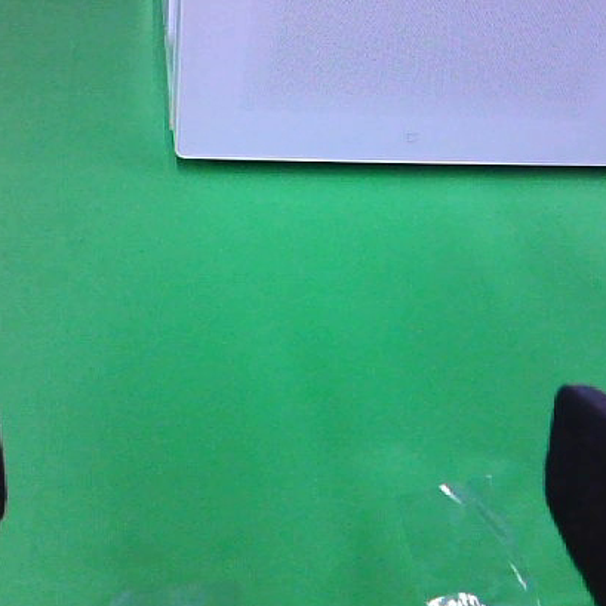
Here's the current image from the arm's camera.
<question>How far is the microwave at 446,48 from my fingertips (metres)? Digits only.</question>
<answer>0.379</answer>
